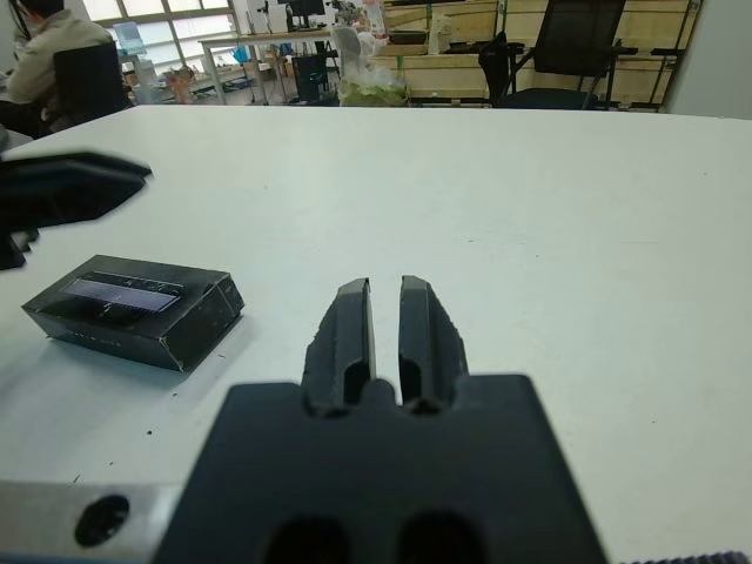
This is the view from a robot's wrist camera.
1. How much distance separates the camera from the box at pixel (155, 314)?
Around 18.2 cm
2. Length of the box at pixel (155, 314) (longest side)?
Around 12.0 cm
